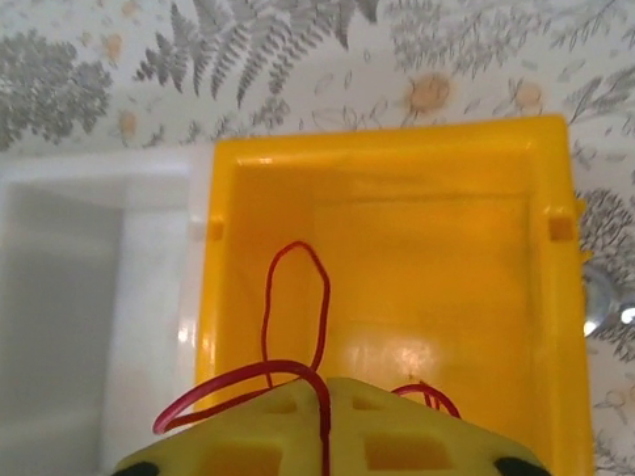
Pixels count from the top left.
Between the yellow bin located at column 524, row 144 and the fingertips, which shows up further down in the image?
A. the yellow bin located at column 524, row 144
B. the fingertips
B
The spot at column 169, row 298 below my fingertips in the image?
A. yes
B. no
B
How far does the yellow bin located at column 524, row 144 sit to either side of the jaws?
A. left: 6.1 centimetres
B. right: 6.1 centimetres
B
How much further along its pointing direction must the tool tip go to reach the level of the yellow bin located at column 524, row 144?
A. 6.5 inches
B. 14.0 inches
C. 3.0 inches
C
